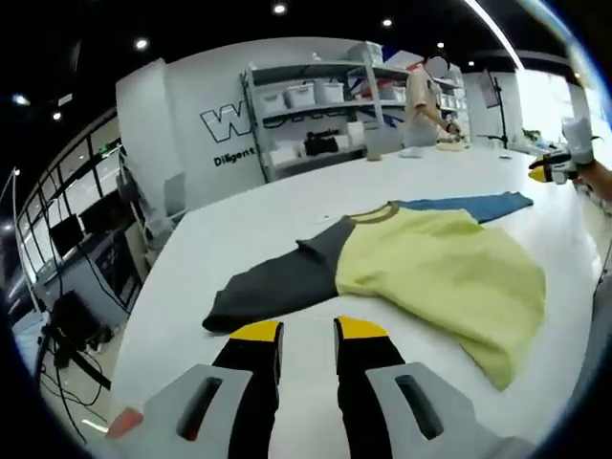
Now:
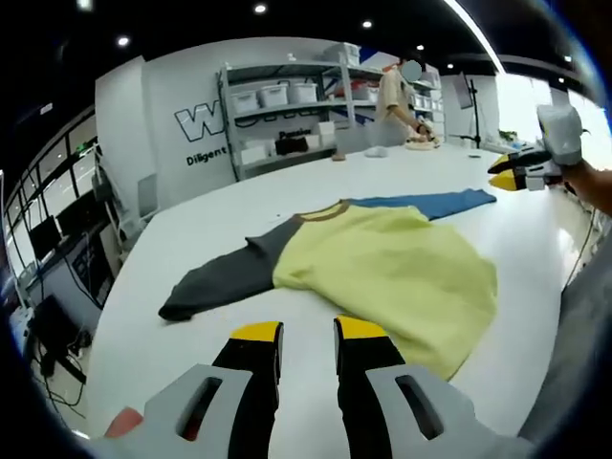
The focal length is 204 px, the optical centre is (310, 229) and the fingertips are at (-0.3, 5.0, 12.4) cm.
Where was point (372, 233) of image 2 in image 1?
[427, 237]
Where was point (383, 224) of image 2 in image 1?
[437, 227]
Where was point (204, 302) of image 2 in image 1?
[258, 311]
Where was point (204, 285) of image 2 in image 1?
[254, 292]
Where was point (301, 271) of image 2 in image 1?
[366, 277]
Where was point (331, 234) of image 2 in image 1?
[386, 238]
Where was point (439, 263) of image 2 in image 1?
[498, 267]
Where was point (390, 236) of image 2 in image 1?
[446, 240]
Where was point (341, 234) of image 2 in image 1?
[397, 238]
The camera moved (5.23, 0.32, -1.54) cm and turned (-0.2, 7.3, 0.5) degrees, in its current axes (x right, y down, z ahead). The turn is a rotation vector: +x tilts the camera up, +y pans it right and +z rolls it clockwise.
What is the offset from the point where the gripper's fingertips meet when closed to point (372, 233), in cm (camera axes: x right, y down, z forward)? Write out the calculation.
Same point in image 1: (427, 237)
Lens distortion: too large to triangulate
Depth: about 31.5 cm
Right of the camera: about 10.0 cm
Down from the camera: about 0.7 cm
From the fingertips = (right, down, depth) - fingertips = (10.0, 0.7, 31.5) - (-0.3, 5.0, 12.4) = (10.3, -4.3, 19.1) cm
Between the fingers? no
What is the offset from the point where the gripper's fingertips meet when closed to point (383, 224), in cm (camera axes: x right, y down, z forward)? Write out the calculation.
Same point in image 1: (437, 227)
Lens distortion: too large to triangulate
Depth: about 33.3 cm
Right of the camera: about 12.6 cm
Down from the camera: about -0.9 cm
From the fingertips = (right, down, depth) - fingertips = (12.6, -0.9, 33.3) - (-0.3, 5.0, 12.4) = (12.9, -5.9, 20.9) cm
Between the fingers? no
